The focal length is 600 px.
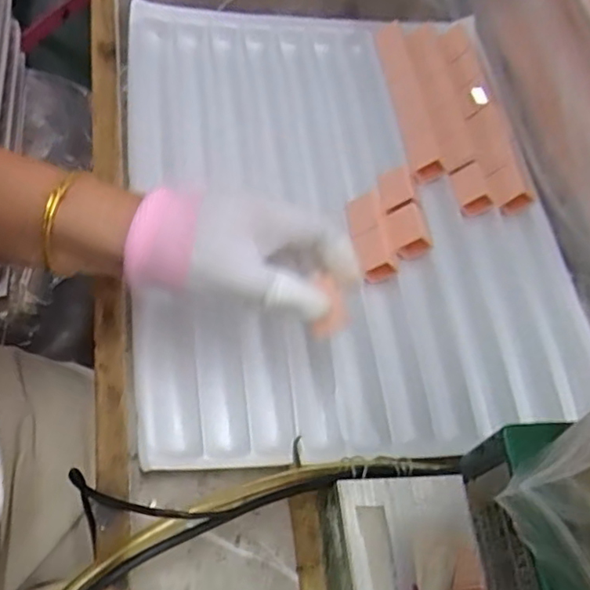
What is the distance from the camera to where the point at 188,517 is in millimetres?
306

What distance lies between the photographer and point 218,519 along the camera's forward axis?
31.3 cm

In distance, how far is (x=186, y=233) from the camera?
0.30m

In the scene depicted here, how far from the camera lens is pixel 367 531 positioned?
316 millimetres

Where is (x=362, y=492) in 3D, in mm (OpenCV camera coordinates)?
(37, 109, 325)

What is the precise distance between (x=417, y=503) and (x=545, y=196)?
0.906ft

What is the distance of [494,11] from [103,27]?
1.096 ft

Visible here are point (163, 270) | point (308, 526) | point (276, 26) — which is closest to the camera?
point (163, 270)

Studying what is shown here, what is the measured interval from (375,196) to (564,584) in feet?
1.14

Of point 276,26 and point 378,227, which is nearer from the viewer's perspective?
point 378,227

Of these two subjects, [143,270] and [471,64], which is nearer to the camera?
[143,270]

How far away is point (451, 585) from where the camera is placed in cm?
30.8

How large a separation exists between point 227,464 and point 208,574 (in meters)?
0.06

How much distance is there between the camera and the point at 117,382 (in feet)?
1.16

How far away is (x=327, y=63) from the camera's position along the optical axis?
0.57 meters

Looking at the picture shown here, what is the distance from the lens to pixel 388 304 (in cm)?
46.3

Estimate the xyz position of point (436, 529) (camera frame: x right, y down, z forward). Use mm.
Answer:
(76, 128, 324)

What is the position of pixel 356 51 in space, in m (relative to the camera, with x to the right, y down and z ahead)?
(0.051, -0.212, 0.582)

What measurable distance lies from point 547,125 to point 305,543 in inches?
14.43

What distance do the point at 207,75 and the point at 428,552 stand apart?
0.43 metres

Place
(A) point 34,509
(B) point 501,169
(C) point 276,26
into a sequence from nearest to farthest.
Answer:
(A) point 34,509, (B) point 501,169, (C) point 276,26

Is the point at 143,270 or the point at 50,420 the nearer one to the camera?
the point at 143,270

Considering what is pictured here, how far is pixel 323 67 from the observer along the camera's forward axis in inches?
22.44
